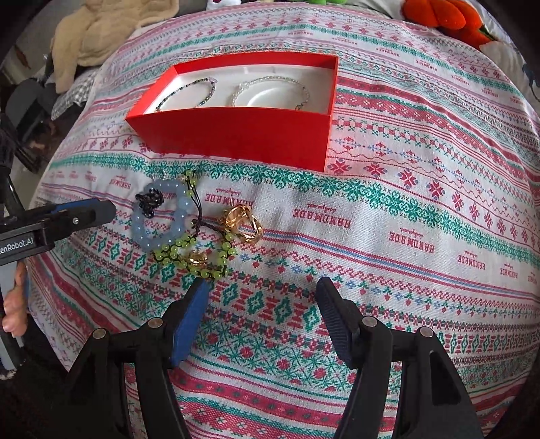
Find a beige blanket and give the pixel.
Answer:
[101, 31]

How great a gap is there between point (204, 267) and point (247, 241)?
3.6cm

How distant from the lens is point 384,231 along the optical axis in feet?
0.421

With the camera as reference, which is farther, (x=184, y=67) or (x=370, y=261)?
(x=184, y=67)

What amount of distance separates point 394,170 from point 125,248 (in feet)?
0.780

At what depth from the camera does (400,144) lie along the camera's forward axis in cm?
14.9

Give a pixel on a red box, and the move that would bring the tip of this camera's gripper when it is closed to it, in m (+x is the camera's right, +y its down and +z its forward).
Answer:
(236, 134), offset (-0.022, -0.104, 0.010)

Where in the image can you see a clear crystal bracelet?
[270, 89]

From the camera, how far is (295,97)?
14.0 cm

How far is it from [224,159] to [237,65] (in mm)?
105

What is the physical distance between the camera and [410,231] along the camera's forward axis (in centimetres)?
12.4

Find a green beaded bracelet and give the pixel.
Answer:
(188, 96)

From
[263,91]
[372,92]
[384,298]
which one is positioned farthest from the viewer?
[372,92]

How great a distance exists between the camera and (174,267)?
0.473ft

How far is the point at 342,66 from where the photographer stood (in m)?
0.179

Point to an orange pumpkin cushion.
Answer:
(444,17)

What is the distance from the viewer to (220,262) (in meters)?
0.143

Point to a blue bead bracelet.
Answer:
[158,219]

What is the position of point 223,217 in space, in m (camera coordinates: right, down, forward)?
(-0.030, -0.008, 0.153)

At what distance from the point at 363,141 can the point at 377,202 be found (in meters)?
0.065

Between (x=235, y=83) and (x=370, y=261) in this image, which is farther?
(x=235, y=83)

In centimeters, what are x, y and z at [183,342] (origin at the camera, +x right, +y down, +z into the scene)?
(-3.4, 4.8, 7.2)

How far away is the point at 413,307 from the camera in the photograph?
11.1 centimetres
